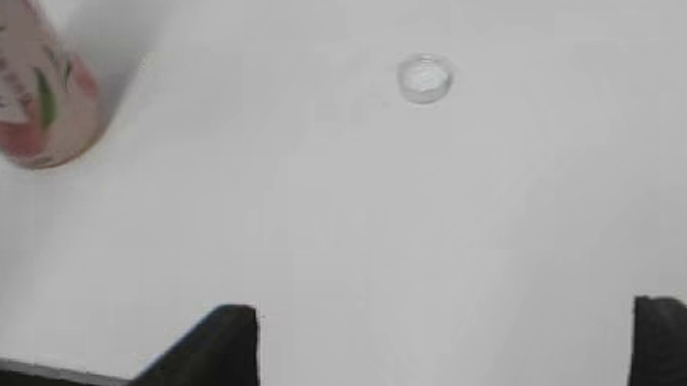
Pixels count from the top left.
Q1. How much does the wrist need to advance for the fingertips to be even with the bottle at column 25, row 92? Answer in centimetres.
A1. 28.7

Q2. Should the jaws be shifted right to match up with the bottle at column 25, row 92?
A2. no

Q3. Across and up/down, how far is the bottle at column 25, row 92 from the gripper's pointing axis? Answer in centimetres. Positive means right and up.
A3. (-20.2, -4.6)

